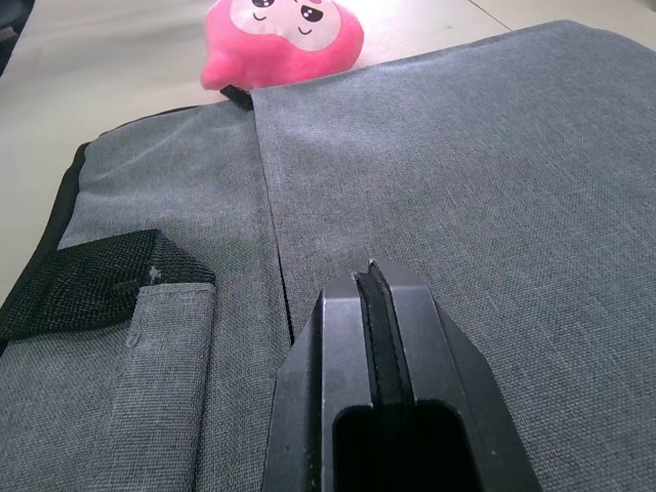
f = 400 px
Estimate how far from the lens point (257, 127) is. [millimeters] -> approximately 176 mm
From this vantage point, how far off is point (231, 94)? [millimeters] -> approximately 202 mm
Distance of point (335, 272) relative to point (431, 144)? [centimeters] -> approximately 7 cm
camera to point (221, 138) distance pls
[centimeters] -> approximately 18 cm
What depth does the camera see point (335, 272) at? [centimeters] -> approximately 12 cm
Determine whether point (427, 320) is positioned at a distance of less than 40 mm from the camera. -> no
